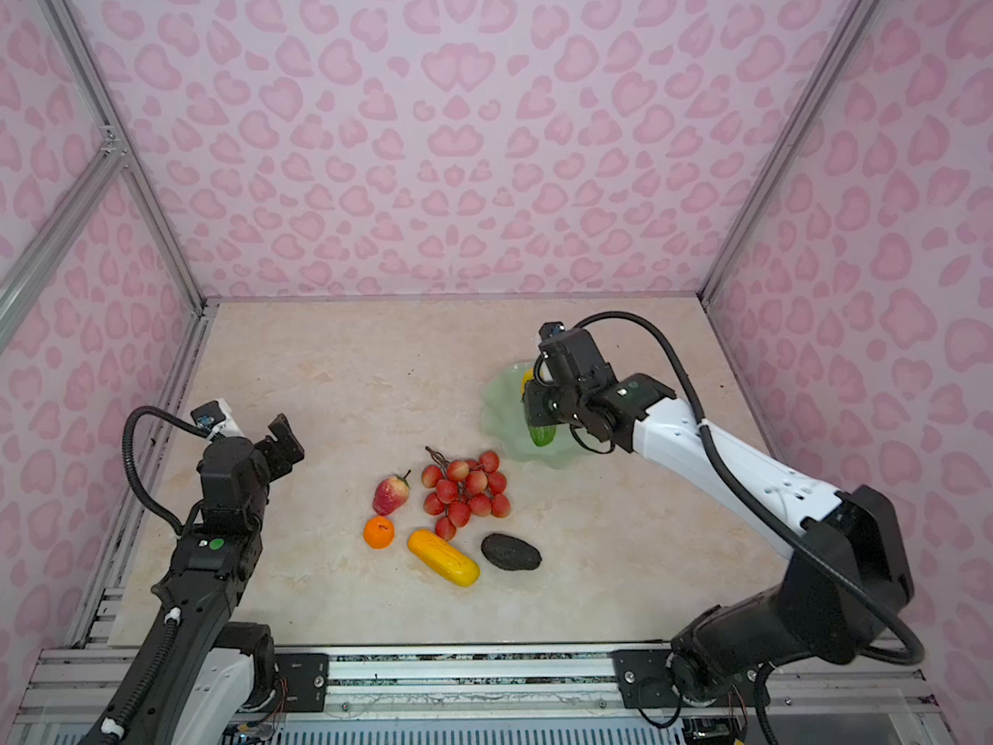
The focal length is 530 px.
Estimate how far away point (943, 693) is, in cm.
72.5
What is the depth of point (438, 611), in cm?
81.1
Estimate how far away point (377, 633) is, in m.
0.798
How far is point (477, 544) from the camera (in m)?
0.851
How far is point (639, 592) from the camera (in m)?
0.829
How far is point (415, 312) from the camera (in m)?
1.211
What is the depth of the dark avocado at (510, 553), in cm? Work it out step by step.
True size: about 9.3 cm
Opposite edges: (482, 541), (539, 565)
Apparent size = sqrt((539 - 482)^2 + (565 - 541)^2) = 62 px
Distance from the camera = focal length * true size / apparent size = 530 * 9.3 / 62 = 79.5 cm
